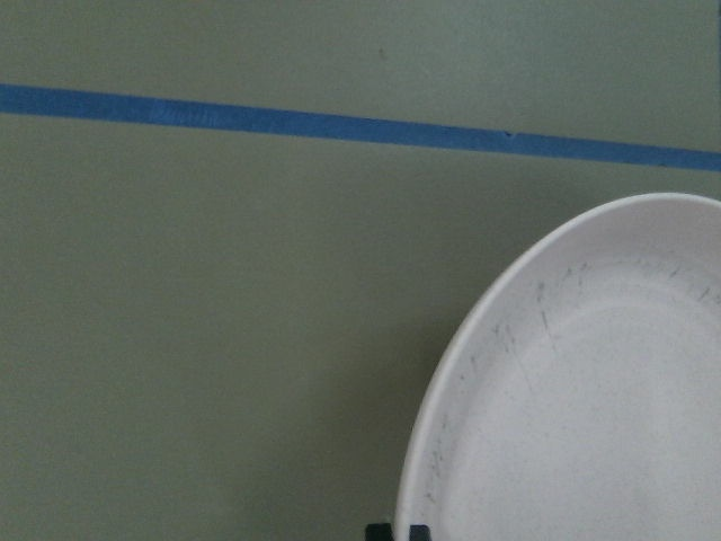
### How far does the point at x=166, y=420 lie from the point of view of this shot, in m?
0.188 m from the camera.

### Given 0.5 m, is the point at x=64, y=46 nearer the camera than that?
yes

